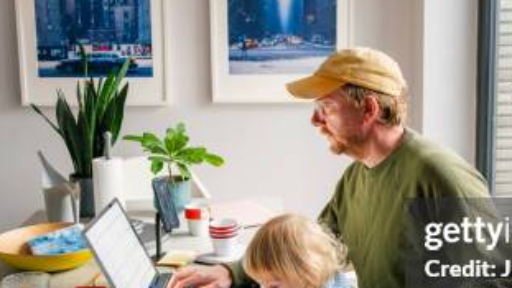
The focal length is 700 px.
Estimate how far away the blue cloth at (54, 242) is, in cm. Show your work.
Endpoints: (29, 249), (84, 236)
True size ≈ 15.5 cm
Size in pixels = √((84 - 29)² + (249 - 236)²) = 57 px
Distance = focal length × true size / size in pixels = 700 × 15.5 / 57 = 190.4 cm
